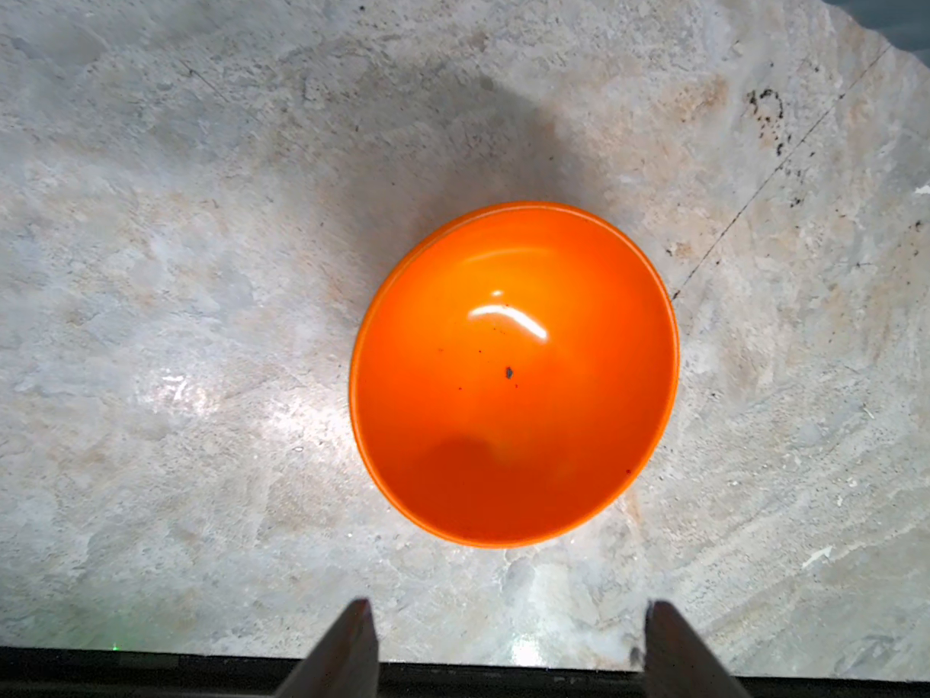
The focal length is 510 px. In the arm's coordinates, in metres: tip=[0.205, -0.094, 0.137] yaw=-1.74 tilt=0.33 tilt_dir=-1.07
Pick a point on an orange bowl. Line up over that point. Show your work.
Orange bowl: pixel (513, 375)
Spot straight below the gripper: (427, 397)
Error right in the picture ≈ 0.039 m
Error up in the picture ≈ -0.001 m
Picture right, in the arm's axes = (cos(yaw), sin(yaw)) = (cos(-1.74), sin(-1.74)) = (-0.168, -0.986)
Picture up, in the arm's axes = (-sin(yaw), cos(yaw)) = (0.986, -0.168)
Move = error right × picture right + error up × picture up = 0.039 × (-0.168, -0.986) + (-0.001) × (0.986, -0.168) = (-0.008, -0.038) m
Goal = tip + move = (0.205, -0.094) + (-0.008, -0.038) = (0.197, -0.132) m
Distance to move = √((-0.008)² + (-0.038)²) = 0.039 m
Lined up before moving (within 0.02 m)? 0.039 ≥ 0.02, so no
